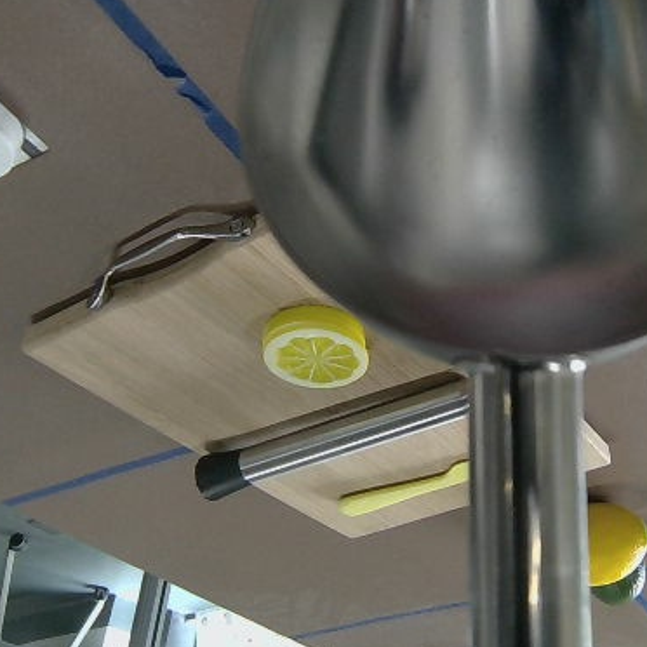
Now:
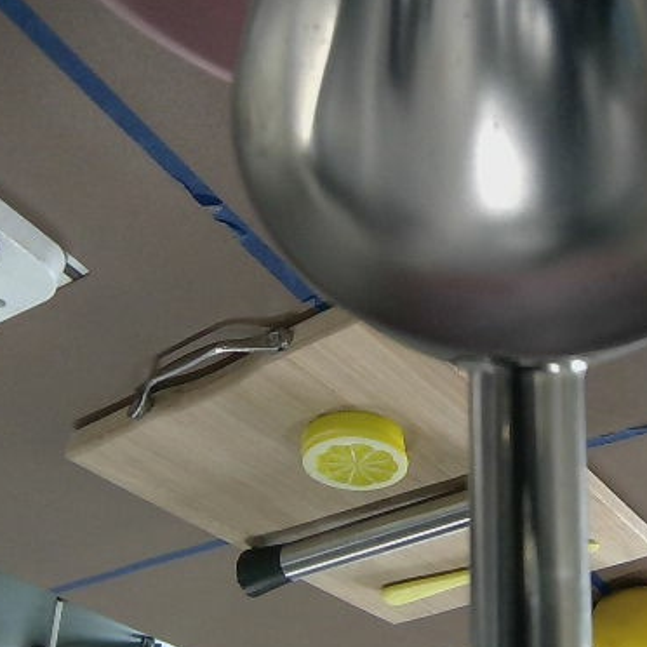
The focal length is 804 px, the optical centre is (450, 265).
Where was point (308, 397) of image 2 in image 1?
[270, 289]
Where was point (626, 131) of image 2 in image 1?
moved
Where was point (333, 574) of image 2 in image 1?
[291, 483]
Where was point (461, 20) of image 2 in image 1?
moved
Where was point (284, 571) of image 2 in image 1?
[243, 474]
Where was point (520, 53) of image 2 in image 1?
moved
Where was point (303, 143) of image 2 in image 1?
moved
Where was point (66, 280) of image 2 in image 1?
[24, 158]
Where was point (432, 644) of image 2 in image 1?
[387, 563]
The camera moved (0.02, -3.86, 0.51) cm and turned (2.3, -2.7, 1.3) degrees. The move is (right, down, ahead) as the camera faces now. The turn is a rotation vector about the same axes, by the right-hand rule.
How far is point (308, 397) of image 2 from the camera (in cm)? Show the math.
Match in image 1: (270, 289)
Lens distortion: small
Without the rotation = (270, 289) rotated by (-2.3, 2.7, -1.3) degrees = (310, 325)
Disparity in y = 325 - 397 = -72 px
Pixels from centre = 325 - 265 = 60 px
Depth = (focal length · move down - pixels from centre · move ahead) / disparity = (804 · (-3.86) - 60 · 0.51) / (-72) = (-3103.44 - 30.6) / (-72) = -3134.04 / (-72) = 43.5 cm
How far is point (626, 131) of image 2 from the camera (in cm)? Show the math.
Match in image 1: it moved, so can't triangulate
Depth ≈ 11.1 cm
